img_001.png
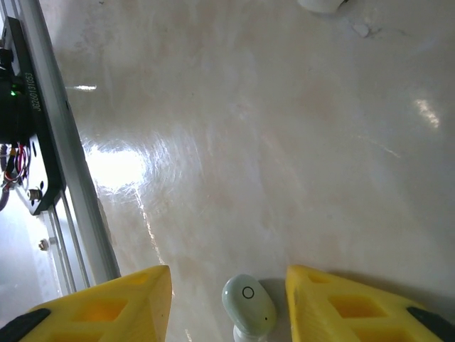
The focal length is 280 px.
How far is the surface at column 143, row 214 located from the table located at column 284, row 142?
The real-world distance between the surface at column 143, row 214 and the table located at column 284, row 142 is approximately 9.4 cm.
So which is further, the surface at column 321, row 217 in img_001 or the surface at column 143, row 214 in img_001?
Between the surface at column 321, row 217 in img_001 and the surface at column 143, row 214 in img_001, the one lying at greater depth is the surface at column 143, row 214 in img_001.
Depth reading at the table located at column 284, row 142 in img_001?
The table located at column 284, row 142 in img_001 lies at roughly 9.4 cm from the camera.
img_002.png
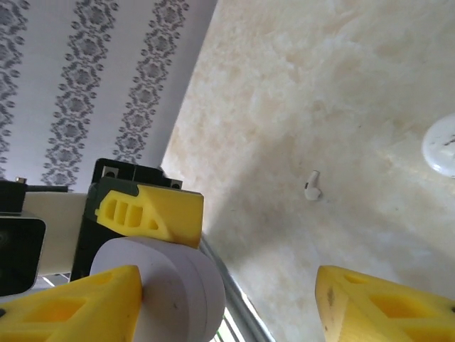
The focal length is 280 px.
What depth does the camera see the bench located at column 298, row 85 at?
The bench located at column 298, row 85 is at a depth of 35.5 cm.
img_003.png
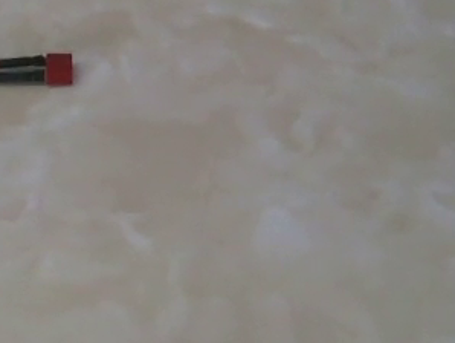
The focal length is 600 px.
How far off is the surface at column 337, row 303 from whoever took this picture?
The photo places the surface at column 337, row 303 at a depth of 19.5 cm.
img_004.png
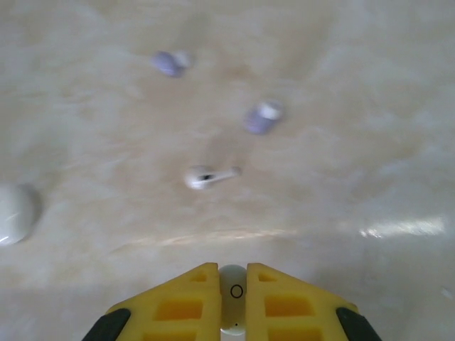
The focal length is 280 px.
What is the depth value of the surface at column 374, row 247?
The photo places the surface at column 374, row 247 at a depth of 15.7 cm.
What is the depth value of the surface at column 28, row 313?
The photo places the surface at column 28, row 313 at a depth of 21.5 cm.
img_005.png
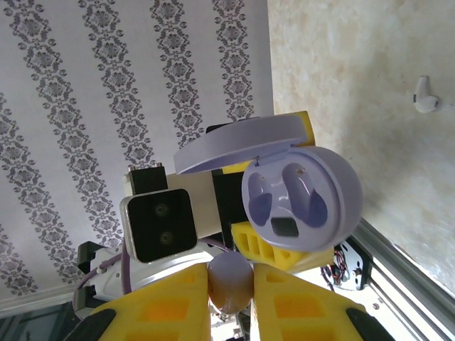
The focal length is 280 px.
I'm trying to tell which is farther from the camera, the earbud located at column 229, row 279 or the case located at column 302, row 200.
Of the two, the earbud located at column 229, row 279 and the case located at column 302, row 200, the farther is the case.
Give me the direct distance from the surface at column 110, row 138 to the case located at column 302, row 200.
The estimated distance from the case located at column 302, row 200 to the surface at column 110, row 138 is 64.9 cm.
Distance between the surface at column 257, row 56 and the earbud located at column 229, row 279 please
From the surface at column 257, row 56 to the earbud located at column 229, row 279 it is 66.0 cm.
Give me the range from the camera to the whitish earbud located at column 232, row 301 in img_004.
From where the picture was taken, the whitish earbud located at column 232, row 301 in img_004 is about 8.1 cm away.
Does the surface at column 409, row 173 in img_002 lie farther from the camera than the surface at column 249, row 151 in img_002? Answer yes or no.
No.
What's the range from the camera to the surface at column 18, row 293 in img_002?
Seen from the camera, the surface at column 18, row 293 in img_002 lies at a depth of 14.4 cm.
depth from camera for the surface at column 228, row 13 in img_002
The z-distance from the camera to the surface at column 228, row 13 in img_002 is 52.5 cm.
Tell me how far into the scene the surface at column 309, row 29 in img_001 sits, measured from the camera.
The surface at column 309, row 29 in img_001 is at a depth of 8.6 cm.
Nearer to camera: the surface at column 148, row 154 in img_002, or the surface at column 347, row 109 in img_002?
Out of the surface at column 148, row 154 in img_002 and the surface at column 347, row 109 in img_002, closest to the camera is the surface at column 347, row 109 in img_002.
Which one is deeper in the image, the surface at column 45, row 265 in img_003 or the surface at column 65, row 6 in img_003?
Comparing the surface at column 45, row 265 in img_003 and the surface at column 65, row 6 in img_003, the more distant object is the surface at column 65, row 6 in img_003.
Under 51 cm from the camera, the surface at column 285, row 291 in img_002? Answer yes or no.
Yes.
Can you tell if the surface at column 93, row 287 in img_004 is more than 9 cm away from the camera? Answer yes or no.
Yes.
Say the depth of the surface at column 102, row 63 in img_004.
The photo places the surface at column 102, row 63 in img_004 at a depth of 23.4 cm.
